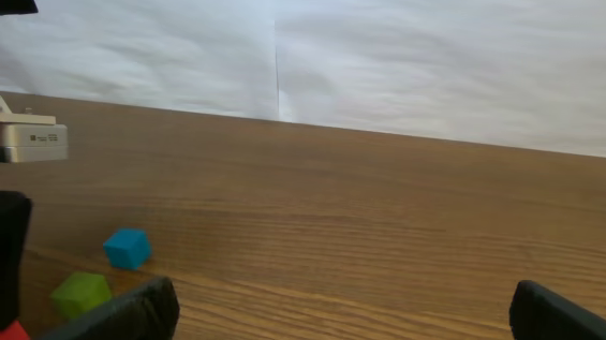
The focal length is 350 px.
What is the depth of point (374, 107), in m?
0.613
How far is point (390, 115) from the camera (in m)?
0.615
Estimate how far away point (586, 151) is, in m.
0.591
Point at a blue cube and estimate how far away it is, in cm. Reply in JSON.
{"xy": [127, 246], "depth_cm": 32.2}
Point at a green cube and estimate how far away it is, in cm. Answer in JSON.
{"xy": [82, 292], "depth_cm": 27.2}
